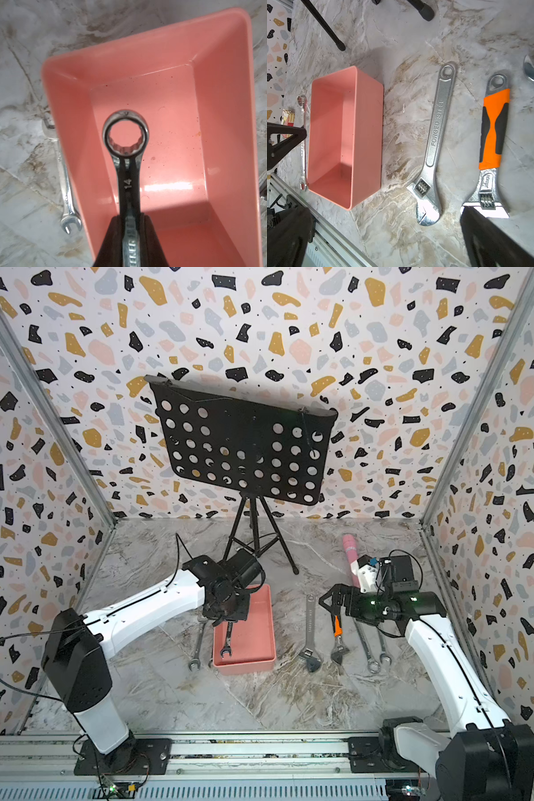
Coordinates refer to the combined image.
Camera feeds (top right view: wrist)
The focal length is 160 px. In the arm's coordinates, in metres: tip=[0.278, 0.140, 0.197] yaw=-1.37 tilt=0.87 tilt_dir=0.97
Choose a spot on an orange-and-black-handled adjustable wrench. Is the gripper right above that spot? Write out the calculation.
Orange-and-black-handled adjustable wrench: at (493, 130)
Going straight down, the gripper lands at: (466, 173)
Offset right in the picture: about 0.039 m
Offset up in the picture: about 0.057 m
Picture right, in the arm's axes = (cos(yaw), sin(yaw)) = (cos(-1.37), sin(-1.37)) = (0.199, -0.980)
Picture up, in the arm's axes = (-sin(yaw), cos(yaw)) = (0.980, 0.199)
Move = offset right * picture right + offset up * picture up = 0.039 * (0.199, -0.980) + 0.057 * (0.980, 0.199) = (0.064, -0.027) m
New position = tip + move = (0.278, 0.140) + (0.064, -0.027) = (0.342, 0.113) m
Length of the move = sqrt(0.064^2 + (-0.027)^2) = 0.069 m
Lined up (within 0.02 m)? 0.069 >= 0.02, so no
